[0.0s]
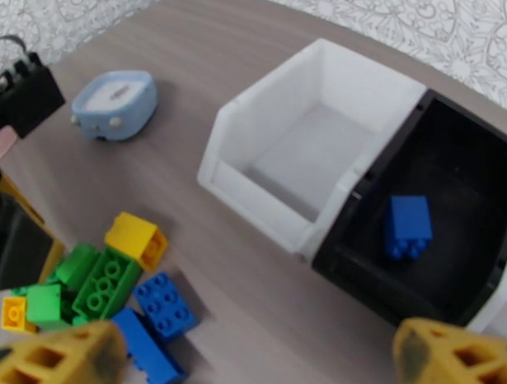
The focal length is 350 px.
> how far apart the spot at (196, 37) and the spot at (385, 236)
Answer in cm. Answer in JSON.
{"value_cm": 40}
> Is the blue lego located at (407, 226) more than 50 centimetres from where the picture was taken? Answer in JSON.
{"value": false}
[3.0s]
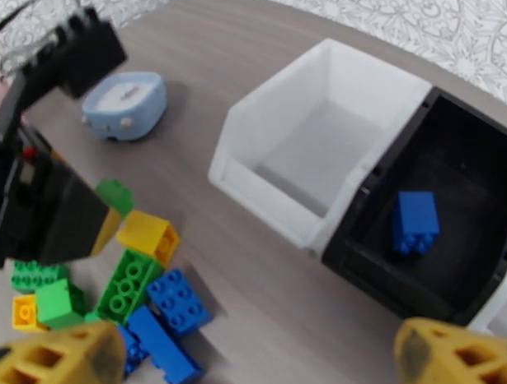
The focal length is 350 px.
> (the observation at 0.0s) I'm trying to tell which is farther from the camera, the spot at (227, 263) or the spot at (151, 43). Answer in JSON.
{"value": "spot at (151, 43)"}
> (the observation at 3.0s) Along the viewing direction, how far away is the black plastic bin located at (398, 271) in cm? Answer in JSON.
{"value_cm": 22}
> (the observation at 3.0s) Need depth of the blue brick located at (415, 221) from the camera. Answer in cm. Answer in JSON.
{"value_cm": 25}
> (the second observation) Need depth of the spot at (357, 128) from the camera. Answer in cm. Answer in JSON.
{"value_cm": 35}
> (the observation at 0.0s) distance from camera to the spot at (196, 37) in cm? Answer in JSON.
{"value_cm": 48}
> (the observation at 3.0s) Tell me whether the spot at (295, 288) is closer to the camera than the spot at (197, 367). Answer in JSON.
{"value": false}
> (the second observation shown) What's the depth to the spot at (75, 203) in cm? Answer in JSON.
{"value_cm": 17}
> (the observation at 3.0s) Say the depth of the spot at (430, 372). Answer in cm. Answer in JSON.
{"value_cm": 7}
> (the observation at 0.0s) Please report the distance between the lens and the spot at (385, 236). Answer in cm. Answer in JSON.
{"value_cm": 26}
